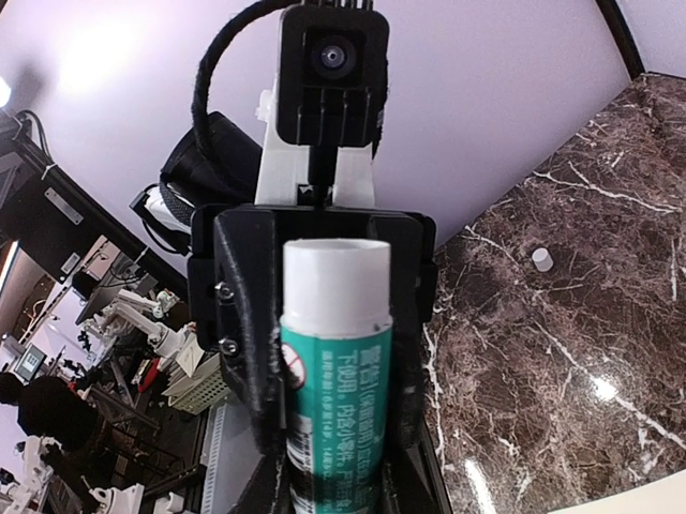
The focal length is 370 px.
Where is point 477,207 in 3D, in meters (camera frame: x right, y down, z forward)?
(0.272, -0.095, 0.652)

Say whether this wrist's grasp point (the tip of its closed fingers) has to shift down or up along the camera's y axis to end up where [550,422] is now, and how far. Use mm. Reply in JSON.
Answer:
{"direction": "down", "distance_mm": 116}

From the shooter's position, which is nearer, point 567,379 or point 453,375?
point 567,379

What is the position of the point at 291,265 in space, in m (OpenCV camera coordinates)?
(-0.008, 0.001, 0.069)

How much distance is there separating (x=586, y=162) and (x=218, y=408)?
912 millimetres

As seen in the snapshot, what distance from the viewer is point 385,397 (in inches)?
2.84

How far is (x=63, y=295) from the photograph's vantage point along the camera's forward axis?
3.14 metres

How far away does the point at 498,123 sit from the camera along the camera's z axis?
22.80 inches

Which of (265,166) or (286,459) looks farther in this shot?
(265,166)

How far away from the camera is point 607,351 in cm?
30.3

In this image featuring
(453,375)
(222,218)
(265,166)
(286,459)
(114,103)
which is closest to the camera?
(286,459)

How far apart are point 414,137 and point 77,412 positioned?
258.2cm

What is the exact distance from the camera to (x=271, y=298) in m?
0.09

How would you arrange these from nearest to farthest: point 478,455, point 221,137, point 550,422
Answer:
point 221,137
point 550,422
point 478,455

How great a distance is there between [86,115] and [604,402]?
833 mm

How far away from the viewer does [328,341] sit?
0.07 metres

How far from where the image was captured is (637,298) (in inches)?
12.06

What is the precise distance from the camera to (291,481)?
0.07m

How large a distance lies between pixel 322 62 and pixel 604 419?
0.37m

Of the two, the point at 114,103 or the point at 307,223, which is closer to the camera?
the point at 307,223

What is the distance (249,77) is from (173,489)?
846 mm

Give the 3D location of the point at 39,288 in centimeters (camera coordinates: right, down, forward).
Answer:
(-418.0, 43.8, 405.9)

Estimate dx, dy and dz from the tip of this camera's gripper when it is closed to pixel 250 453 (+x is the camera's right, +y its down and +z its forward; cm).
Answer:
(-15.2, 30.7, 50.4)

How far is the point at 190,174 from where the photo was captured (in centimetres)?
19.3

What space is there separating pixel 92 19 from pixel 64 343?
3483mm

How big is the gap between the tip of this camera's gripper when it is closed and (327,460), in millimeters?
27

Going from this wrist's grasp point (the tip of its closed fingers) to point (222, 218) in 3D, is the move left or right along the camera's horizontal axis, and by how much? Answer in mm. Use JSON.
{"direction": "left", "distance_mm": 37}
